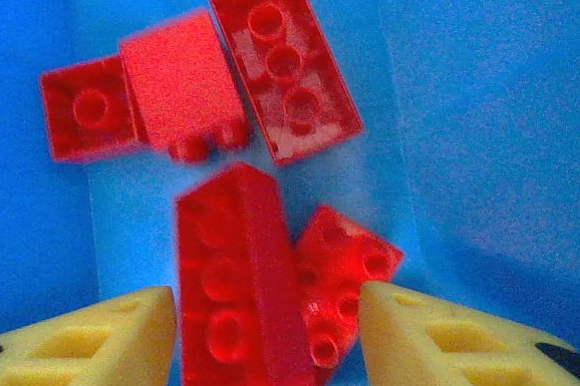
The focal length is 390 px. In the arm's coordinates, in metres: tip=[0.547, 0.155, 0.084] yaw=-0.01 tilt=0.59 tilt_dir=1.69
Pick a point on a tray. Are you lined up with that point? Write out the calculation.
Tray: pixel (1, 113)
Spot straight below the gripper: (268, 299)
Gap right in the image: about -0.081 m
Gap up in the image: about 0.052 m
Image right, in the arm's axes = (cos(yaw), sin(yaw)) = (cos(-0.01), sin(-0.01)) = (1.000, -0.010)
Image up, in the arm's axes = (-sin(yaw), cos(yaw)) = (0.010, 1.000)
Move = gap right * image right + gap up * image up = -0.081 * (1.000, -0.010) + 0.052 * (0.010, 1.000) = (-0.080, 0.053) m
Target = tip + move = (0.547, 0.155) + (-0.080, 0.053) = (0.467, 0.208) m
Distance to move = sqrt((-0.080)^2 + 0.053^2) = 0.096 m
Lined up (within 0.02 m)? 0.096 >= 0.02, so no
